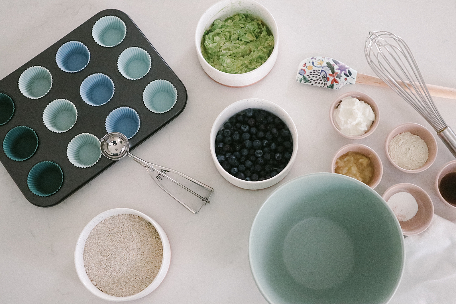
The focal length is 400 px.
Does the empty muffin cup located at [45, 178] measure less than 1.9 inches from side to side?
1) Yes
2) No
2
Say the depth of the bowl of blueberries located at [254, 143].
1) 38.5 inches
2) 55.2 inches
3) 26.9 inches
4) 79.1 inches
3
What does the small pink bowl located at [366, 153] measure across?
1) 3.2 inches
2) 1.6 inches
1
Would you say the bowl of blueberries located at [254, 143] is wider than 15 inches?
1) No
2) Yes
1
